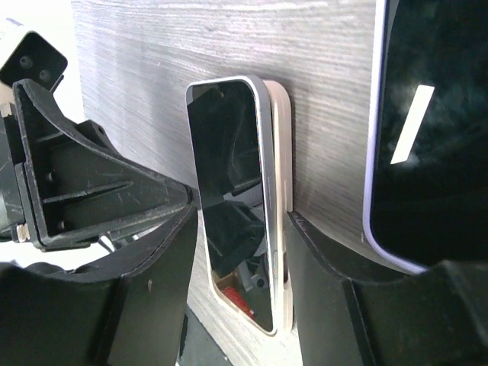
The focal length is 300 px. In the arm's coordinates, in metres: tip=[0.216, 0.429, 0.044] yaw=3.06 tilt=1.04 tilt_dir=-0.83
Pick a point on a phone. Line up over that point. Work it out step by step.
Phone: at (229, 152)
Going straight down, the gripper lands at: (250, 215)
Gap right in the picture ≈ -0.014 m
Gap up in the picture ≈ 0.031 m
Picture right, in the arm's axes = (cos(yaw), sin(yaw)) = (cos(3.06), sin(3.06)) = (-0.997, 0.082)
Picture up, in the arm's axes = (-sin(yaw), cos(yaw)) = (-0.082, -0.997)
Move = gap right × picture right + gap up × picture up = -0.014 × (-0.997, 0.082) + 0.031 × (-0.082, -0.997) = (0.011, -0.032) m
New position = tip + move = (0.216, 0.429) + (0.011, -0.032) = (0.227, 0.397) m
Length of the move = √(0.011² + (-0.032)²) = 0.034 m
Lined up to begin with (within 0.02 m)? 0.034 ≥ 0.02, so no
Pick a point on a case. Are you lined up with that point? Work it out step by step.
Case: at (281, 152)
Going straight down, the gripper lands at: (250, 215)
Gap right in the picture ≈ 0.015 m
Gap up in the picture ≈ 0.033 m
Picture right, in the arm's axes = (cos(yaw), sin(yaw)) = (cos(3.06), sin(3.06)) = (-0.997, 0.082)
Picture up, in the arm's axes = (-sin(yaw), cos(yaw)) = (-0.082, -0.997)
Move = gap right × picture right + gap up × picture up = 0.015 × (-0.997, 0.082) + 0.033 × (-0.082, -0.997) = (-0.018, -0.032) m
New position = tip + move = (0.216, 0.429) + (-0.018, -0.032) = (0.198, 0.397) m
Length of the move = √((-0.018)² + (-0.032)²) = 0.037 m
Lined up (within 0.02 m)? 0.037 ≥ 0.02, so no
